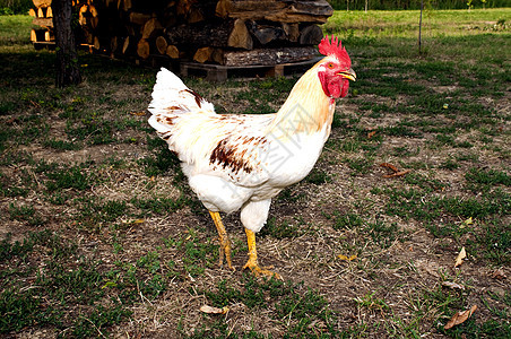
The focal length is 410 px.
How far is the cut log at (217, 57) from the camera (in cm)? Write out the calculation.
Opposite edges: (218, 48), (218, 64)
True span ≈ 31.8 cm
Span in the image = 64 - 48 = 16 px
Depth = focal length · true span / span in the image = 410 · 31.8 / 16 = 814.9 cm
